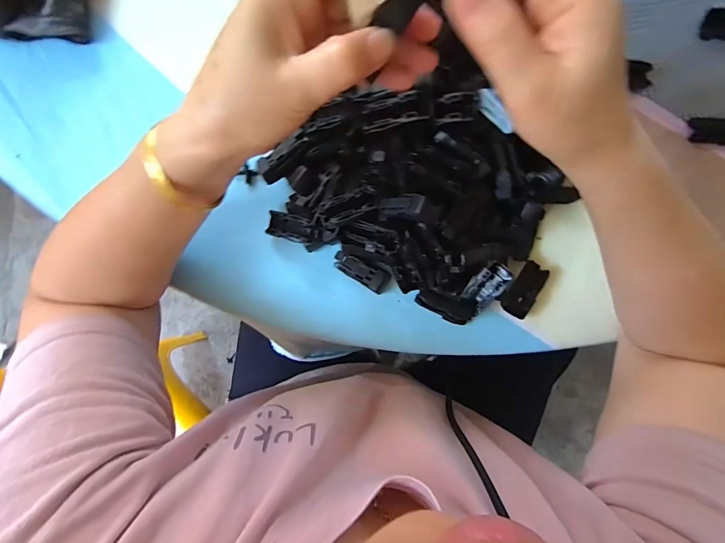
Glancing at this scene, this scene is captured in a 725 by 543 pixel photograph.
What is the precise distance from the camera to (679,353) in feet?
0.887

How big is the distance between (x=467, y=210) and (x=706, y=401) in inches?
7.86

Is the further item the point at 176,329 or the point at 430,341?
the point at 176,329

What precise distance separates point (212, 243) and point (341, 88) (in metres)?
0.205

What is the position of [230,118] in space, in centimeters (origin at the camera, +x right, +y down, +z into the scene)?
(-6.0, -6.9, 18.0)

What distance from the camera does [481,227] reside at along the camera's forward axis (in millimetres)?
294

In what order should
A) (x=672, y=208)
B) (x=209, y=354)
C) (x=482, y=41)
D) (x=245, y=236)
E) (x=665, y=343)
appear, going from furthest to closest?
(x=209, y=354)
(x=245, y=236)
(x=665, y=343)
(x=672, y=208)
(x=482, y=41)

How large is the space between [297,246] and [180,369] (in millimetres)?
975

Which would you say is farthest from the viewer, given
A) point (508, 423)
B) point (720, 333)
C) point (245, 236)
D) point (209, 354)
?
point (209, 354)

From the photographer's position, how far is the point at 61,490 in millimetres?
177

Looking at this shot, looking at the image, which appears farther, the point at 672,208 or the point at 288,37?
the point at 672,208

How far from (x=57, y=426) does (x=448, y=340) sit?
26.0cm

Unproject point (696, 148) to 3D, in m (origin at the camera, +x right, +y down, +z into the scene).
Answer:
(0.280, -0.103, 0.333)

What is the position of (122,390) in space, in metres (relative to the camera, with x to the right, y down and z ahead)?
(-0.142, 0.071, 0.234)

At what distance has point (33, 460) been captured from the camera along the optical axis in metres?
0.187

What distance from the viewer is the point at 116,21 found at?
356 mm

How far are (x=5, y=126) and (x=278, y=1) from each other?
12.96 inches

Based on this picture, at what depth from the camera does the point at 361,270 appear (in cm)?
32.4

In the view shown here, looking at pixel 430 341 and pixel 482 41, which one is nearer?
pixel 482 41

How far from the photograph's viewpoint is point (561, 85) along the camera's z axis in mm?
160

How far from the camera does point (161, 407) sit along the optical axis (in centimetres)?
25.2

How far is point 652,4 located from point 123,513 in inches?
20.65

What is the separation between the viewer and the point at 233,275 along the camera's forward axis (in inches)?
13.26
